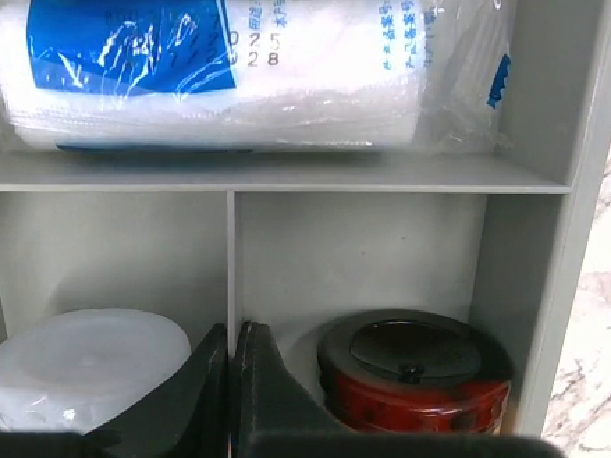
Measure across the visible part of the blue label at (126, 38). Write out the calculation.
Actual size ~ 4.0 cm
Edges: (27, 42), (228, 34)
Size in pixels = sqrt((228 - 27)**2 + (42 - 34)**2) = 201 px
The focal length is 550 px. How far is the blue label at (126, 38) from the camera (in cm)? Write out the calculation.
Distance = focal length * actual size / size in pixels = 550 * 4.0 / 201 = 10.9 cm
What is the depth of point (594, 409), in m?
0.309
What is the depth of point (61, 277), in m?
0.155
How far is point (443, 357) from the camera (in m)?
0.129
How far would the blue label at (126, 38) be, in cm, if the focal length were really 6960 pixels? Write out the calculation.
Distance = focal length * actual size / size in pixels = 6960 * 4.0 / 201 = 138.5 cm
